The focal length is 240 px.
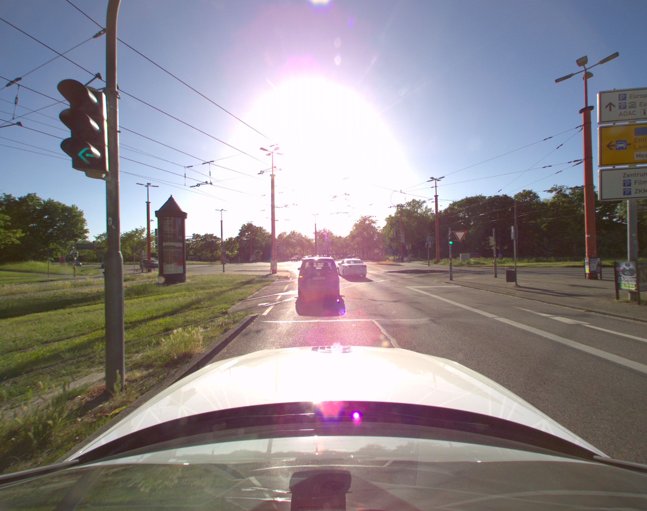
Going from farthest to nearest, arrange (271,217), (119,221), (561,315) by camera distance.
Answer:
1. (271,217)
2. (561,315)
3. (119,221)

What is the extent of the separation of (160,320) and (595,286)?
57.6 feet

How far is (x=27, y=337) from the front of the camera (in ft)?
15.9

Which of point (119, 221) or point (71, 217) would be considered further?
point (71, 217)

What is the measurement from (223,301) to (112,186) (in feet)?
22.3

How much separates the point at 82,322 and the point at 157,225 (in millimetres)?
10270

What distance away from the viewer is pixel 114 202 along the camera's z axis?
2737 mm

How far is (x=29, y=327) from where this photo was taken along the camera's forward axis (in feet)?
18.4

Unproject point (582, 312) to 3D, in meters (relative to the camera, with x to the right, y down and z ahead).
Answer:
(6.94, 1.58, 6.59)

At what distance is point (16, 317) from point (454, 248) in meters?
63.1

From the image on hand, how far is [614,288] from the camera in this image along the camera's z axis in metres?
7.70

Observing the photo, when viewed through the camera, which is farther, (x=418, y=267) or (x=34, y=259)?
(x=34, y=259)

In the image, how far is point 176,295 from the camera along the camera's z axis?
33.8 feet

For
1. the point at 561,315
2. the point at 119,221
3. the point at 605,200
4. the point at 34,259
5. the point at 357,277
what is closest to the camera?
the point at 119,221

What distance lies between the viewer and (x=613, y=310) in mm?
6609

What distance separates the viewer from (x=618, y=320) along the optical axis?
5.80m

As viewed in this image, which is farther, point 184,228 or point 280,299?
point 184,228

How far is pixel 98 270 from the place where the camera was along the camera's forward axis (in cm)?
3946

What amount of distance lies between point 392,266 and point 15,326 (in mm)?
30876

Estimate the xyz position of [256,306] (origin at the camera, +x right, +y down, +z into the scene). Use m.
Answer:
(-2.36, 1.72, 7.99)

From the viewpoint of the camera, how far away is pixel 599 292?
31.4 ft

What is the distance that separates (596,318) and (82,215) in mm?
67558

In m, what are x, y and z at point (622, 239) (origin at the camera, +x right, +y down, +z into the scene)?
(52.51, -2.61, 43.23)
